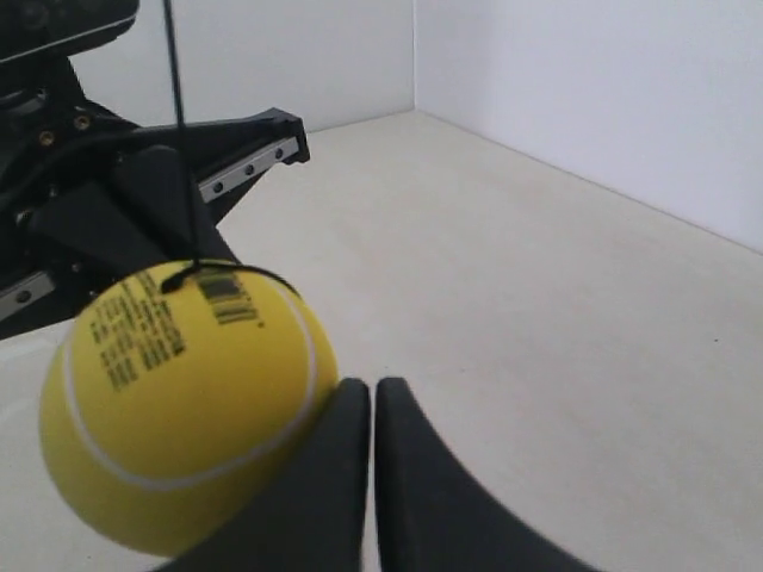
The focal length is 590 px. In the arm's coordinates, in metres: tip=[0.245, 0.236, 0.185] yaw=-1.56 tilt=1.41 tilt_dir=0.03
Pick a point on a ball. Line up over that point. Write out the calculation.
Ball: at (180, 418)
Spot straight below the gripper: below the picture
Offset right in the picture ≈ -0.031 m
Offset up in the picture ≈ -0.019 m (measured parallel to the ground, though from here the point appears above the landing spot)
Picture right, in the arm's axes = (cos(yaw), sin(yaw)) = (cos(-1.56), sin(-1.56)) = (0.011, -1.000)
Picture up, in the arm's axes = (-sin(yaw), cos(yaw)) = (1.000, 0.011)
Move = offset right × picture right + offset up × picture up = -0.031 × (0.011, -1.000) + (-0.019) × (1.000, 0.011) = (-0.019, 0.031) m
Target = tip + move = (0.245, 0.236) + (-0.019, 0.031) = (0.226, 0.267) m
Distance to move = √((-0.019)² + 0.031²) = 0.036 m
Lined up to begin with (within 0.02 m)? 0.036 ≥ 0.02, so no
